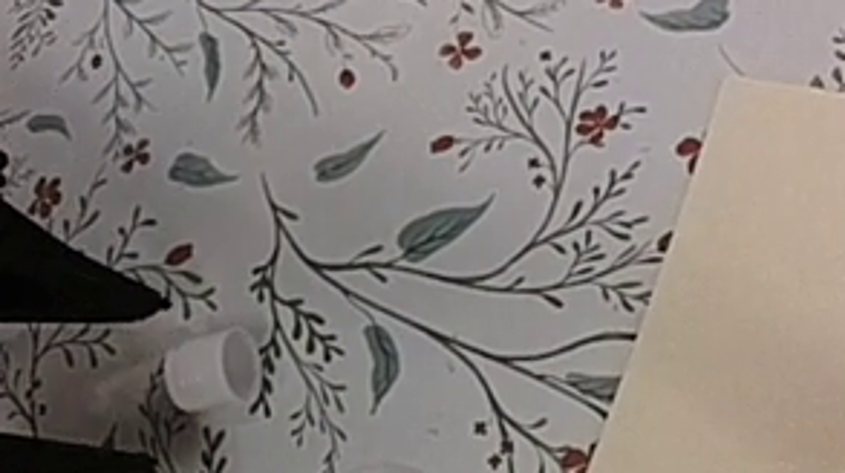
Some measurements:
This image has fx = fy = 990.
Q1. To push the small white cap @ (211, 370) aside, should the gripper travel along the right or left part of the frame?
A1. Left

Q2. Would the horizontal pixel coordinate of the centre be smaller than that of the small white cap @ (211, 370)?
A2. No

